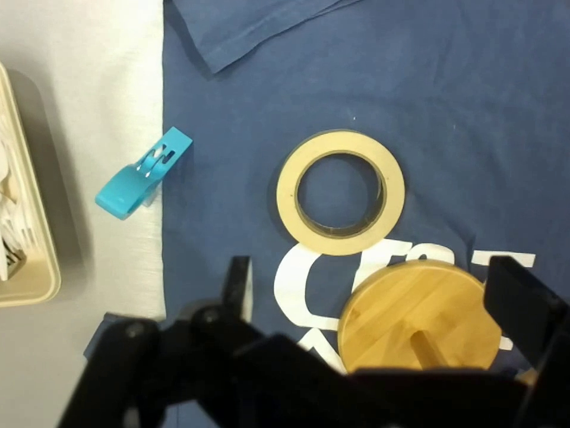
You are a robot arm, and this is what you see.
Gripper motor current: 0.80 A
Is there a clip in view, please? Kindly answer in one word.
Yes
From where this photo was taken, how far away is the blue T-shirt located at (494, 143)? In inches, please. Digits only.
15.6
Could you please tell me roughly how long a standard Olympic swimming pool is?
50 metres
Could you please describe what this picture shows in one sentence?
A robot gripper is above a blue cloth with white lettering, on which lie a roll of tape and a round wooden object with a handle, with a bright blue clip and part of a cream tray to the left.
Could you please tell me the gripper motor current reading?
0.80 A
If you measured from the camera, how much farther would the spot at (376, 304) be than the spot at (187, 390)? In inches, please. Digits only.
12.4
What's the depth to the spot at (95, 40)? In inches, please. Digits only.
14.8
